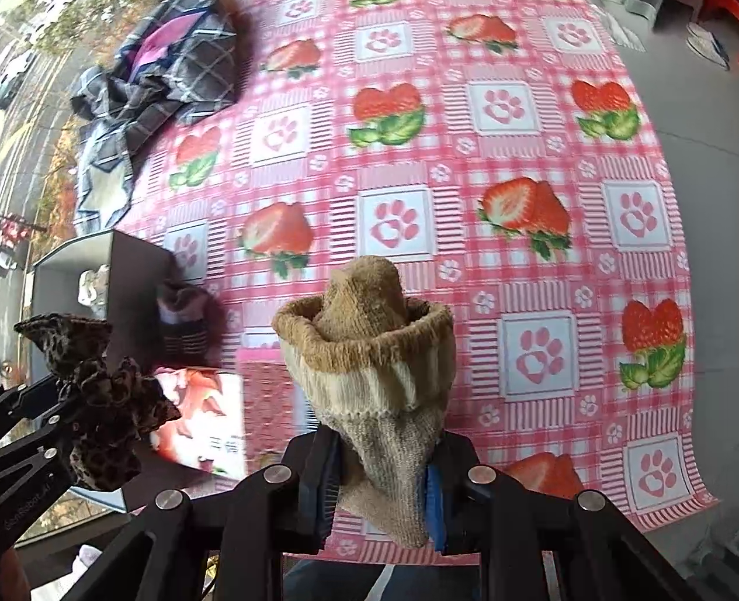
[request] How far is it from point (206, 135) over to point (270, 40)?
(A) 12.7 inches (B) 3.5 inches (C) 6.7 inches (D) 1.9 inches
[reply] (C) 6.7 inches
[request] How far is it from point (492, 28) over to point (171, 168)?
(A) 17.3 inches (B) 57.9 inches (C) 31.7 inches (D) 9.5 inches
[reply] (A) 17.3 inches
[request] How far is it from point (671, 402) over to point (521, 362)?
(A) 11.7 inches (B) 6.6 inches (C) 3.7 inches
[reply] (B) 6.6 inches
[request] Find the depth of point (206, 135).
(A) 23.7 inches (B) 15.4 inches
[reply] (B) 15.4 inches
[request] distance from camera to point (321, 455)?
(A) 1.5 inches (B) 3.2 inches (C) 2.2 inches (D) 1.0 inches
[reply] (B) 3.2 inches
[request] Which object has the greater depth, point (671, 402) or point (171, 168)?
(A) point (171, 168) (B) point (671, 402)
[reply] (A) point (171, 168)
